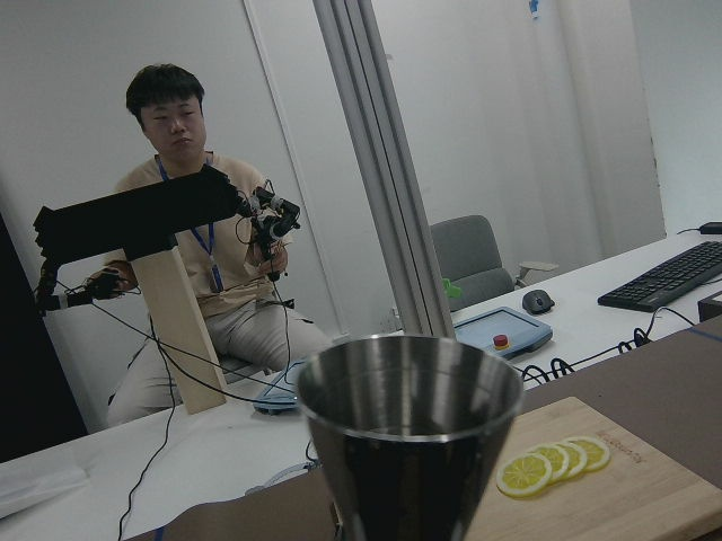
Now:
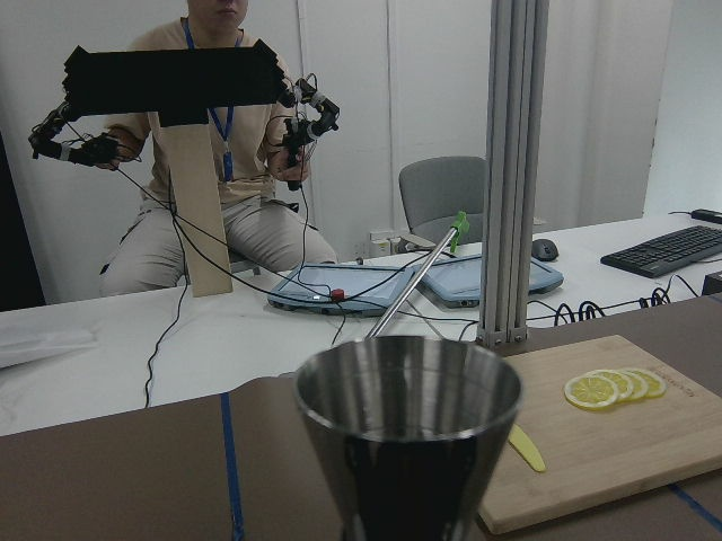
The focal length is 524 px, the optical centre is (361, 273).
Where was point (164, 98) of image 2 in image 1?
[125, 235]
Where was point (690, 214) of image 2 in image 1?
[699, 230]
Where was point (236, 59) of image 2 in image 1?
[187, 186]
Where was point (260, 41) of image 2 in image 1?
[207, 166]
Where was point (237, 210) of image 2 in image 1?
[235, 317]
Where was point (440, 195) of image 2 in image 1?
[445, 260]
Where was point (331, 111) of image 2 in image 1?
[290, 211]
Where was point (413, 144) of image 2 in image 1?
hidden
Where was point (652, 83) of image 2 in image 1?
[638, 106]
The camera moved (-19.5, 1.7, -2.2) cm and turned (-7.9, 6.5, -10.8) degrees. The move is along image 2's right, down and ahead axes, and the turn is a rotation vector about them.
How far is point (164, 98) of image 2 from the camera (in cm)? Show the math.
Match in image 1: (125, 235)
Lens distortion: small
Corrected for the turn = (125, 235) rotated by (7.9, -6.5, 10.8) degrees = (62, 103)
Shift in x = 62 − 164 = -102 px
Pixels from centre = 62 − 361 = -299 px
Depth = (focal length × move right − pixels from centre × move ahead) / shift = (524 × (-19.5) − (-299) × (-2.2)) / (-102) = (-10218 − 657.8) / (-102) = -10875.8 / (-102) = 106.6 cm
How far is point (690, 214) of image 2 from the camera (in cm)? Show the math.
Match in image 1: (699, 230)
Lens distortion: small
Corrected for the turn = (699, 230) rotated by (7.9, -6.5, 10.8) degrees = (632, 218)
Shift in x = 632 − 690 = -58 px
Pixels from centre = 632 − 361 = 271 px
Depth = (focal length × move right − pixels from centre × move ahead) / shift = (524 × (-19.5) − 271 × (-2.2)) / (-58) = (-10218 − (-596.2)) / (-58) = -9621.8 / (-58) = 165.9 cm
